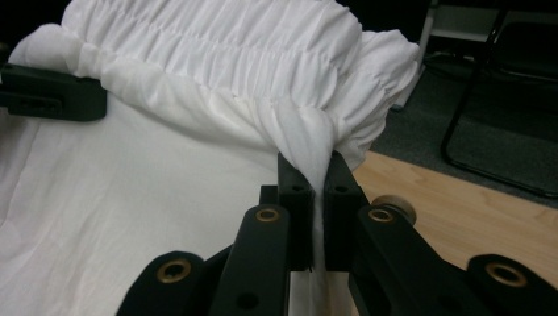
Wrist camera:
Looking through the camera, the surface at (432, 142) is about 1.26 meters away.
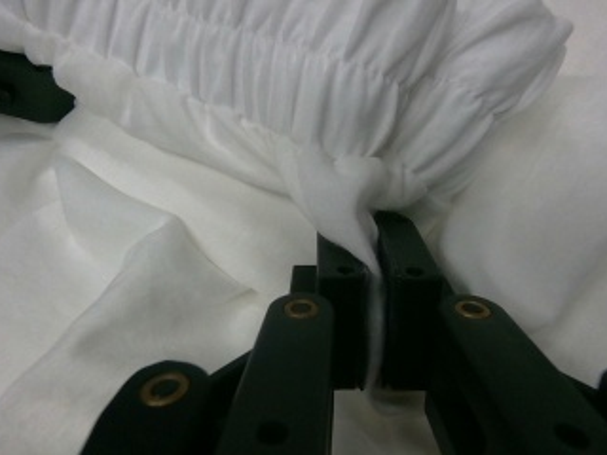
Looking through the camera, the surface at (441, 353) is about 0.07 meters away.
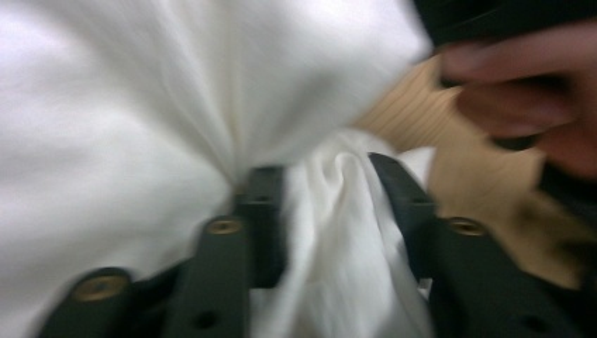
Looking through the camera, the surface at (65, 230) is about 0.10 meters away.
